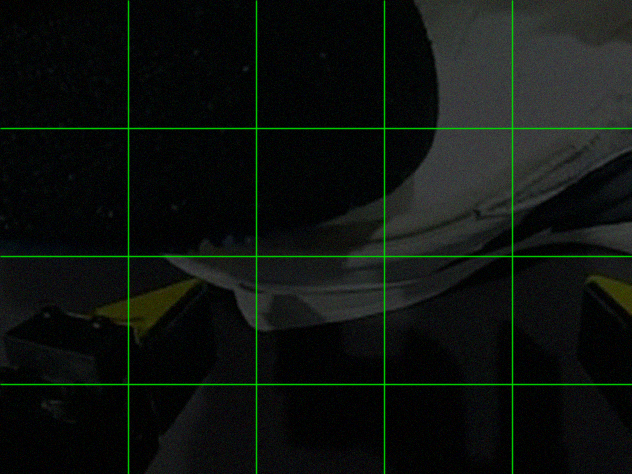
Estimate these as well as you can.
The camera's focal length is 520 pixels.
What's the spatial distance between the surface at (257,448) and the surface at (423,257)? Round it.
Roughly 11 cm
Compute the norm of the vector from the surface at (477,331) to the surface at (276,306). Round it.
Roughly 7 cm
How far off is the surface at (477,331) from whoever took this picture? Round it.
Roughly 18 cm
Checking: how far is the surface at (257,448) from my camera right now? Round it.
Roughly 19 cm
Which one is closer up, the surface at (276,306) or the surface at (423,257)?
The surface at (423,257)
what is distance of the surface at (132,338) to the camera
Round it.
Roughly 9 cm
